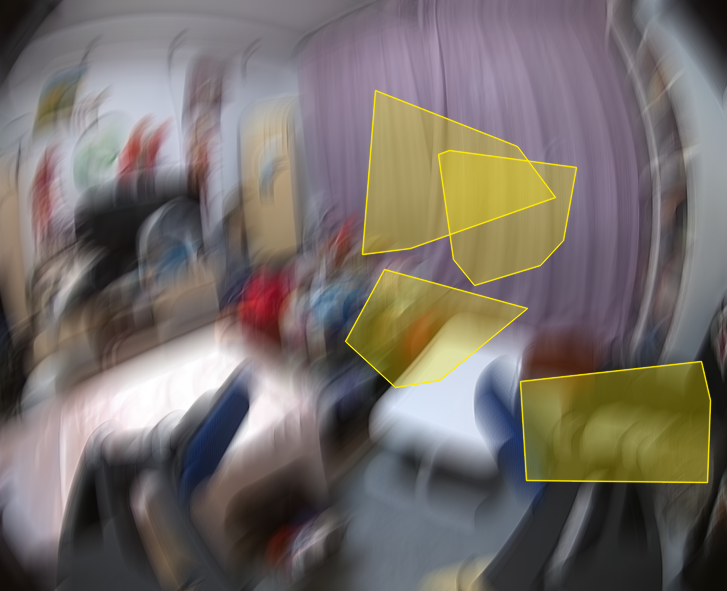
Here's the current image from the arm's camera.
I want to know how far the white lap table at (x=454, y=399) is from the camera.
0.693 m
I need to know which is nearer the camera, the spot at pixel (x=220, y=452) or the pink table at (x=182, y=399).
The spot at pixel (x=220, y=452)
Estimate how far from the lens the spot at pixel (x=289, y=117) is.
1.864 m
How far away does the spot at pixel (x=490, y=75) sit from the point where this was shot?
1.155 m
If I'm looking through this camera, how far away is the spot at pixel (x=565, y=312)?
1.354 m
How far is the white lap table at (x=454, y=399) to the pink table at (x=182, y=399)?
0.691 m
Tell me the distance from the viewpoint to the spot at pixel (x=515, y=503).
0.551 m
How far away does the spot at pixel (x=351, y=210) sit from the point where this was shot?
2.177 m
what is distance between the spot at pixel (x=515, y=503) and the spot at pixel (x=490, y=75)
2.061 m
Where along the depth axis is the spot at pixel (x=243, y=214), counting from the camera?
2.077 m
